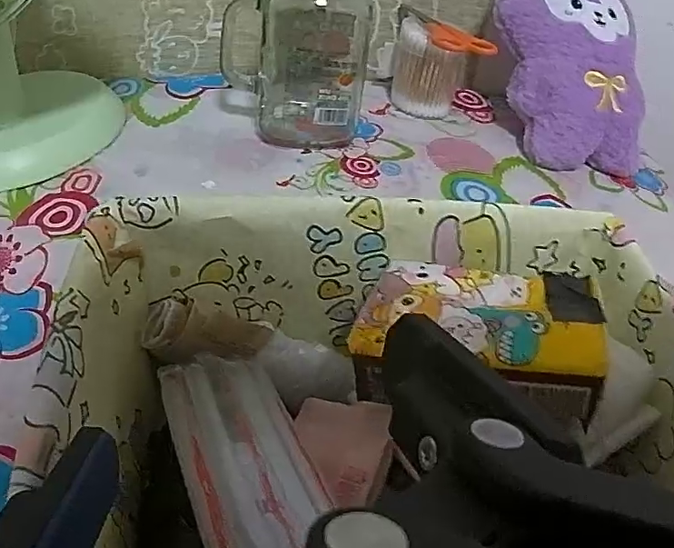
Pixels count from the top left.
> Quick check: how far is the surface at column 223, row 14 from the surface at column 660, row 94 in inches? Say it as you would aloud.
twenty inches
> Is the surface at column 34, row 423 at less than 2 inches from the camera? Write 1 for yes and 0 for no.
0
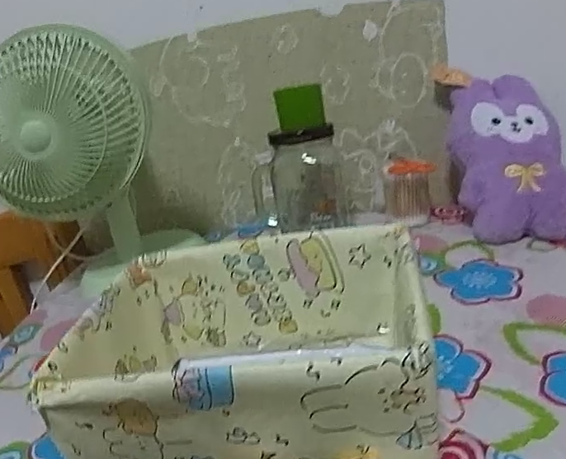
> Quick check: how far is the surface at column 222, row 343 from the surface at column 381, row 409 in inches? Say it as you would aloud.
eight inches
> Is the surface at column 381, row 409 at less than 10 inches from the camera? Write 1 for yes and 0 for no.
1
